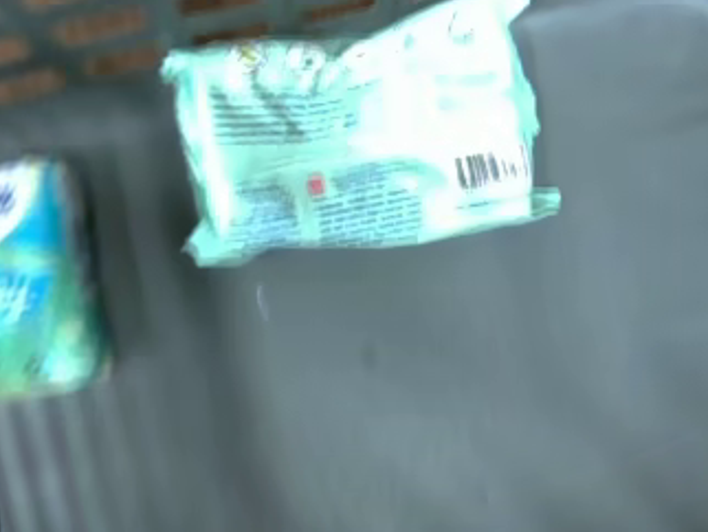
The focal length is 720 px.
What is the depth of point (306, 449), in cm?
25.3
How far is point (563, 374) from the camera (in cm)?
25.3
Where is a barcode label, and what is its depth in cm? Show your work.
Position in the image: (487, 170)
Edges: (459, 174), (526, 163)
Apparent size = √((526 - 459)² + (174 - 163)²) = 68 px
True size ≈ 2.3 cm
Depth = focal length × true size / apparent size = 720 × 2.3 / 68 = 24.4 cm
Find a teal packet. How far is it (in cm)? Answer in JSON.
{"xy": [7, 306], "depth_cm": 22.8}
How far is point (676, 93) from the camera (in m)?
0.258
